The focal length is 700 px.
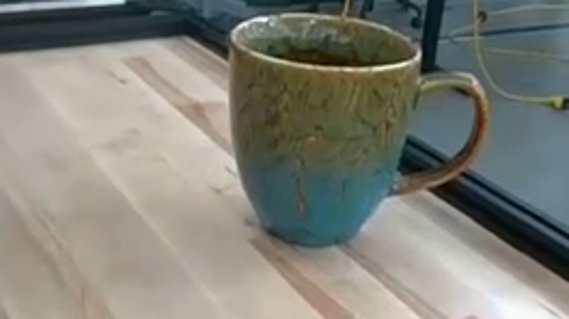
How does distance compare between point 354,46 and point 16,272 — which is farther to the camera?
point 354,46

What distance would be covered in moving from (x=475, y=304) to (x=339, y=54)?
0.546 ft

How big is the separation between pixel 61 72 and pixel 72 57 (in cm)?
4.6

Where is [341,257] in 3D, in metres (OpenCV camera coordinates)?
(0.033, 0.057, 0.396)

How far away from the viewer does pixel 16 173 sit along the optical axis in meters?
0.47

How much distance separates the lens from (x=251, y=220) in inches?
16.88

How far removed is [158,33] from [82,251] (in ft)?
1.44

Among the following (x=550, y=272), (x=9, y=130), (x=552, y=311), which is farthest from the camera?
(x=9, y=130)

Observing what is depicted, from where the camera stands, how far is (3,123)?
541 mm

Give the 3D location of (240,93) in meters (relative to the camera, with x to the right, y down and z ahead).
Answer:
(-0.022, -0.033, 0.371)

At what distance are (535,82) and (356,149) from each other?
337.7 centimetres

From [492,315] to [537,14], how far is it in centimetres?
450.0

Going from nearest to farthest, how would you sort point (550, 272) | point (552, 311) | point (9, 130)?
1. point (552, 311)
2. point (550, 272)
3. point (9, 130)

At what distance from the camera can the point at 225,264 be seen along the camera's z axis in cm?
38.3

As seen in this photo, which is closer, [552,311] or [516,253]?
[552,311]

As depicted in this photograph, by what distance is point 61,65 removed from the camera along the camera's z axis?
668mm

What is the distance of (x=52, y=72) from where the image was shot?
25.77 inches

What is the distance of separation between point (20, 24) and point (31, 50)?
0.05 m

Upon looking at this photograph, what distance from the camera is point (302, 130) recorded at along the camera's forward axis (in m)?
0.36

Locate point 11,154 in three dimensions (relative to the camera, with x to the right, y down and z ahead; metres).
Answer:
(-0.186, -0.002, 0.496)

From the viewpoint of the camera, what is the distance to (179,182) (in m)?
0.47

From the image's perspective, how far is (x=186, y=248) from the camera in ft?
1.30
